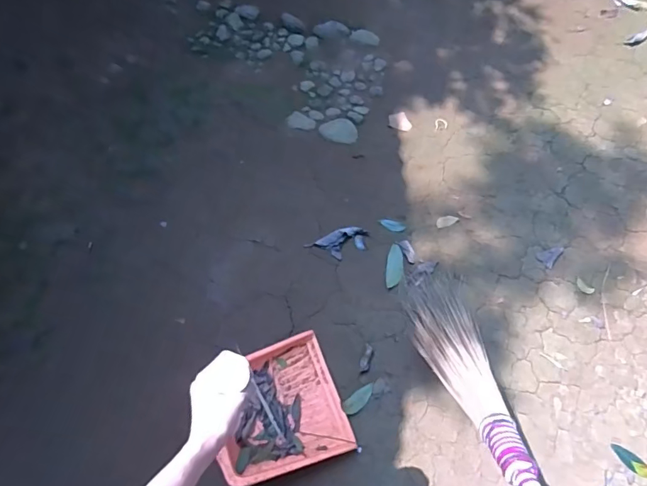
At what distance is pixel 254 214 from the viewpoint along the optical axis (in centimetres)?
138.7

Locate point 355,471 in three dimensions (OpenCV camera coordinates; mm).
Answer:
(79, 558, 1121)

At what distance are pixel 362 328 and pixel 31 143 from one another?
1.18 metres

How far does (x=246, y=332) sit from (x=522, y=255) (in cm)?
82.6

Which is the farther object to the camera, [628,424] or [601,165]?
[601,165]

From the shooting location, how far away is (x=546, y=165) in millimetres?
1466

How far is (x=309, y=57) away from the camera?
1.66m

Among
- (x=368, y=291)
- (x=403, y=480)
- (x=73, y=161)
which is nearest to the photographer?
(x=403, y=480)

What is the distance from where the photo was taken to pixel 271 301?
4.238 feet

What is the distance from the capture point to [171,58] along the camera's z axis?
1.66 meters

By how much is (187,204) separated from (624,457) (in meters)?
1.35

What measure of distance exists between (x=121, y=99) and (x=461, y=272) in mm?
1231

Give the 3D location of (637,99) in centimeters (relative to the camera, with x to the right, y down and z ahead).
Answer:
(111.1, -50.7, 158.2)

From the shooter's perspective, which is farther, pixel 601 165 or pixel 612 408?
pixel 601 165

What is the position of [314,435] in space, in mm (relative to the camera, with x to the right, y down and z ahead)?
(-22, 468, 1113)

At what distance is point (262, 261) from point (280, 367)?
311mm

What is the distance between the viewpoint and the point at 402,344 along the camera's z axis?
1.23 meters

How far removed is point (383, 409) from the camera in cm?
117.5

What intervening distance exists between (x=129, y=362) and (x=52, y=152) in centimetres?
71.6

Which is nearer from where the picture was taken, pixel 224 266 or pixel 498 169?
pixel 224 266

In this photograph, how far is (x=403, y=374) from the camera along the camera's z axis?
1200mm

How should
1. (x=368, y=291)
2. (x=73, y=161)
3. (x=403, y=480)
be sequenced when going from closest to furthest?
(x=403, y=480) < (x=368, y=291) < (x=73, y=161)

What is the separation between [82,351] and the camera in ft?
3.98
